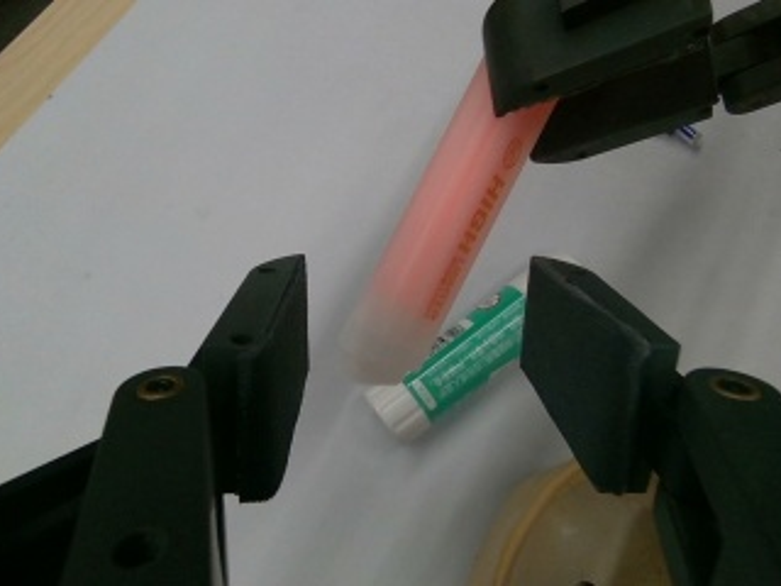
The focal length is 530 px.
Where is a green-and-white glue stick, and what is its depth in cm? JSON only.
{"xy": [457, 355], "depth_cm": 19.5}
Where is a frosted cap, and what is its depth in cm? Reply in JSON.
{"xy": [403, 313], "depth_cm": 12.1}
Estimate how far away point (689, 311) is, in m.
0.216
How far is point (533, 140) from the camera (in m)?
0.121
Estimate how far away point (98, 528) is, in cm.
5.1
